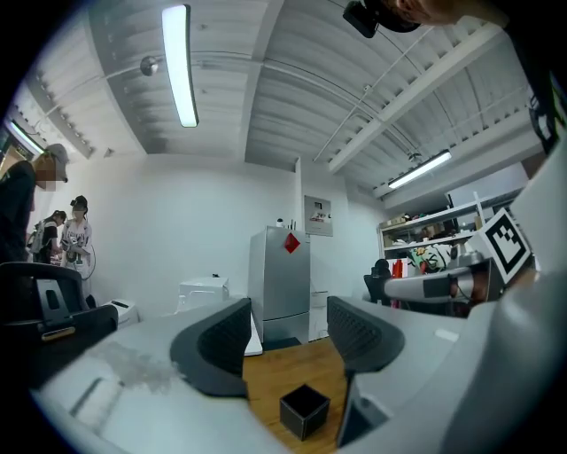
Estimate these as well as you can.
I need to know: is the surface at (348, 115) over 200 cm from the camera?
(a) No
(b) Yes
a

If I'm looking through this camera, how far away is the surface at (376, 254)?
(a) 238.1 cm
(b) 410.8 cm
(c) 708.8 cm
a

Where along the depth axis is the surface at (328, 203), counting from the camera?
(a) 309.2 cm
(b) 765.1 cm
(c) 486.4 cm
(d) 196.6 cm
d

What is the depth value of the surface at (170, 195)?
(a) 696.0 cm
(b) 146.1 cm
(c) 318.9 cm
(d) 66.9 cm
b

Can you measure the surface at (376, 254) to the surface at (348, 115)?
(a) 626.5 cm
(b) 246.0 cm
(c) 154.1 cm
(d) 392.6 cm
b

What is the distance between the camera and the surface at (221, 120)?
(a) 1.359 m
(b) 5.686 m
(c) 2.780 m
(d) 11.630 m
a

